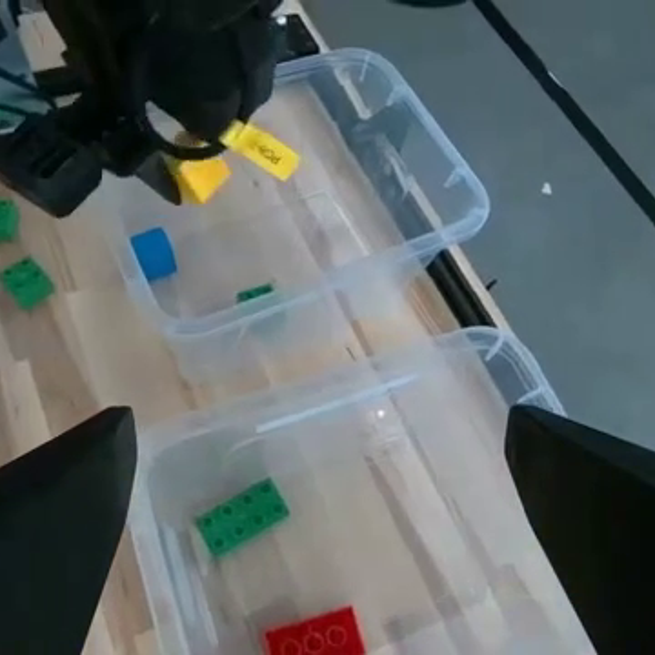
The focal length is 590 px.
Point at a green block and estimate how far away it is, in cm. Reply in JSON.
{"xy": [239, 515], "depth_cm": 43.4}
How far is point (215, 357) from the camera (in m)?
0.484
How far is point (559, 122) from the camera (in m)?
1.913
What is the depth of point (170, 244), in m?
0.547
